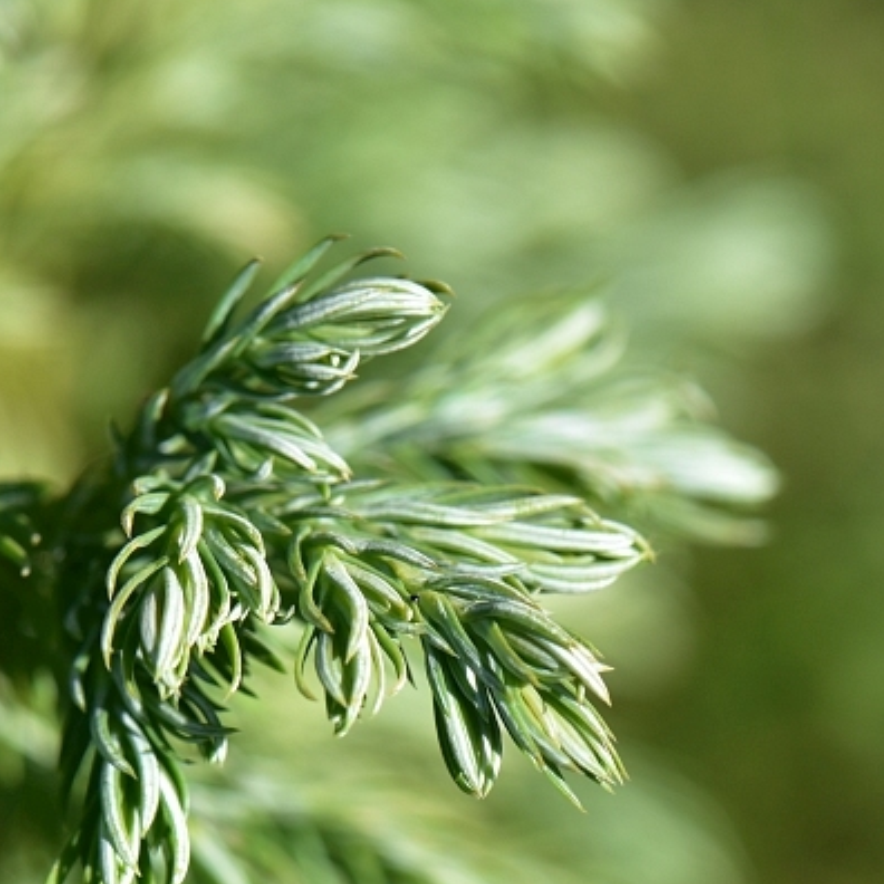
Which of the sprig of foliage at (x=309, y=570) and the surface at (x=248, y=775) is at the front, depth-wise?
The closer one is the sprig of foliage at (x=309, y=570).
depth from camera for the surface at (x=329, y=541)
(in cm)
Roughly 11.9cm from the viewpoint.
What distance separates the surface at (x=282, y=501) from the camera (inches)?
Roughly 5.0in from the viewpoint.
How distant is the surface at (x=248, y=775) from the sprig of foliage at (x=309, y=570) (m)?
About 0.040m apart.
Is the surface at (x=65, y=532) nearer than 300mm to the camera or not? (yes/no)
yes
